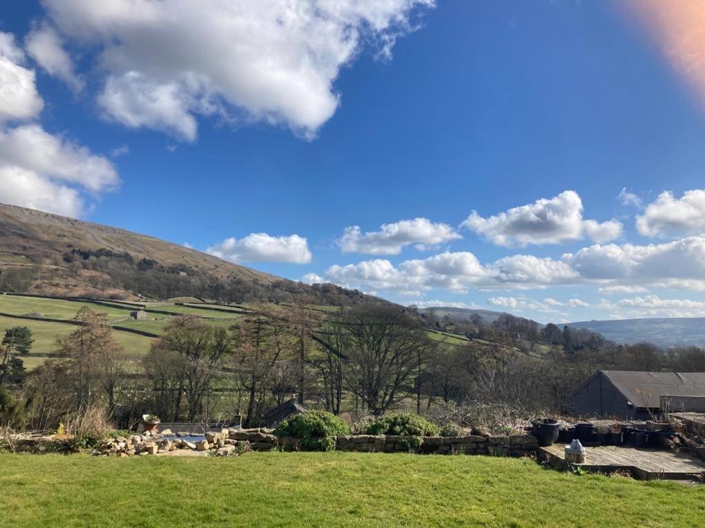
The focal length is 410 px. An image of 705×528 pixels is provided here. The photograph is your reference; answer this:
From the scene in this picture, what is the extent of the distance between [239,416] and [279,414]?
3611mm

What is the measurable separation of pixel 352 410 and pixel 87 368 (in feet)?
63.3

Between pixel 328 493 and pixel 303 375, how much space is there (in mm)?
27241

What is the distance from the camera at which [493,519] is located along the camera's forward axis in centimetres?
582

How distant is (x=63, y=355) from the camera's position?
99.2ft

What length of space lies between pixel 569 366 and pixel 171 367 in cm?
3736

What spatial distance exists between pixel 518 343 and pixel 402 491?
59.0 metres

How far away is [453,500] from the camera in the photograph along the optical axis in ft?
21.2

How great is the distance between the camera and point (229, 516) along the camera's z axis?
5824mm

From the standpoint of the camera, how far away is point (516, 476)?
25.4 feet

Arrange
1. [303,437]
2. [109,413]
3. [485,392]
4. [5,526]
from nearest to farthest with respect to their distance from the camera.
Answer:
[5,526], [303,437], [109,413], [485,392]

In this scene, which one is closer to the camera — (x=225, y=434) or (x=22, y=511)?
(x=22, y=511)

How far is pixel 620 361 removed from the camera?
145ft

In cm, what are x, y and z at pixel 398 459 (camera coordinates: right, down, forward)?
(99, 424, 880)

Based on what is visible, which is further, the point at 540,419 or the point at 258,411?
the point at 258,411

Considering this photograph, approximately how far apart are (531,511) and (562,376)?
37.3 metres

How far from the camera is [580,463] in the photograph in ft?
27.1

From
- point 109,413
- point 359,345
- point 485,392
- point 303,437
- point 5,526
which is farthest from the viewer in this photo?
point 359,345

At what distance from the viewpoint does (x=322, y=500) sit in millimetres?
6457

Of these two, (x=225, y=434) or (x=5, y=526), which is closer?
(x=5, y=526)

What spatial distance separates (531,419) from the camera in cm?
1203

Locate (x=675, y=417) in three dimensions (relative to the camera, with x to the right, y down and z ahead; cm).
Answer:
(1009, 481, 1270)

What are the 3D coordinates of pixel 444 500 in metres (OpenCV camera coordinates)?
(1.46, 3.77, 6.48)
